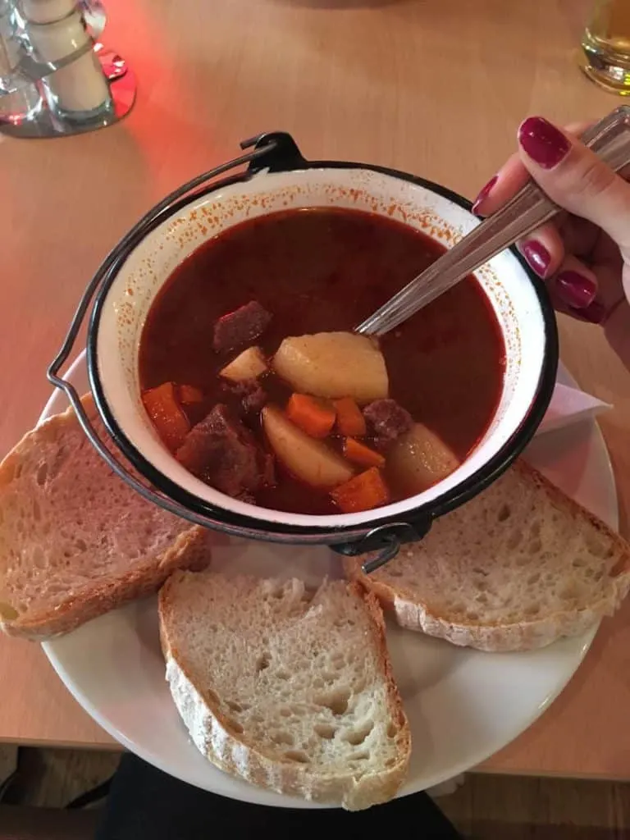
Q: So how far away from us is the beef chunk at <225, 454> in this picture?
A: I'd estimate 441 mm.
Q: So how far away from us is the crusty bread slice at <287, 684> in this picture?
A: I'd estimate 450 mm.
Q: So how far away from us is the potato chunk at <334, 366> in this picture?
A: I'd estimate 471 mm.
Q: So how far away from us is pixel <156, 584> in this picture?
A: I'd estimate 461 mm.
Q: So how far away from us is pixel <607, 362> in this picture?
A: I'd estimate 543 mm.
